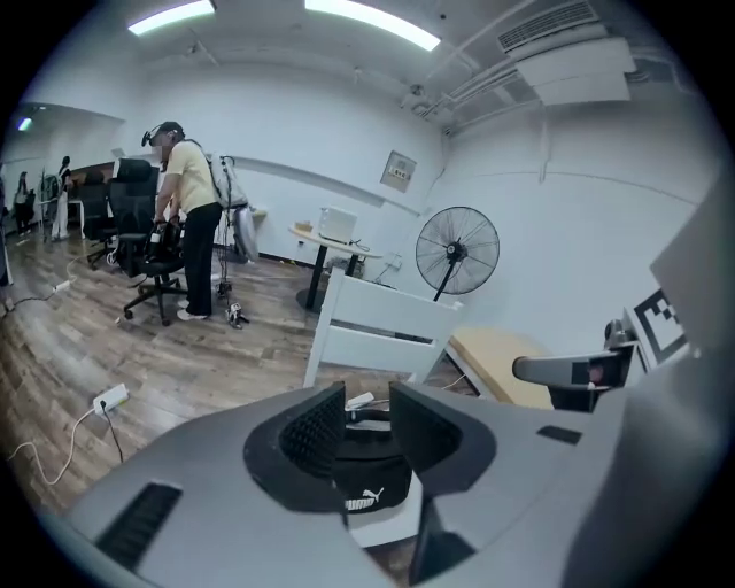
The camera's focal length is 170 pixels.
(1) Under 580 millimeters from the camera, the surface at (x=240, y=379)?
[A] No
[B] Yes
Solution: A
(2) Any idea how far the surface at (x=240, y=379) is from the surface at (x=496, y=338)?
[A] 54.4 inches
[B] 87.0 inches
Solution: A
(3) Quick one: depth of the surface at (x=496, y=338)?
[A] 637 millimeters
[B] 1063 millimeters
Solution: A
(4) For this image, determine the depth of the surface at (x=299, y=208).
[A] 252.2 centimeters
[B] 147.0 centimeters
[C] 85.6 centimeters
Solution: A
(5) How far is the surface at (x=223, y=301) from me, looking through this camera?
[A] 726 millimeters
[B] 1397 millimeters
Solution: B
